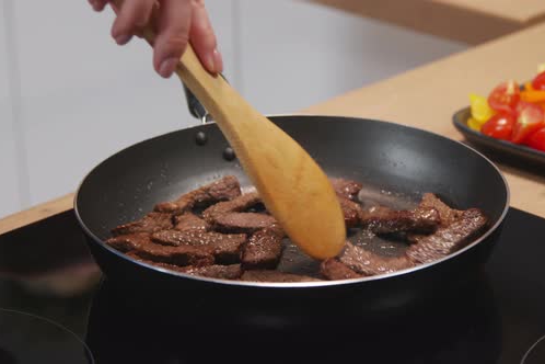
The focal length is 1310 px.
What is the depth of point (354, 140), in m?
1.001
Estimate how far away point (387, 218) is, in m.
0.907
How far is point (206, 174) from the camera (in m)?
0.988
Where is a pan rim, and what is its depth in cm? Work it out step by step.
Pixel: (300, 284)
Edges: (83, 228), (507, 202)
Size in the image = √((507 − 83)² + (228 − 202)²) = 425 px
Actual size ≈ 24.8 cm
Depth = focal length × actual size / size in the image = 1310 × 24.8 / 425 = 76.4 cm
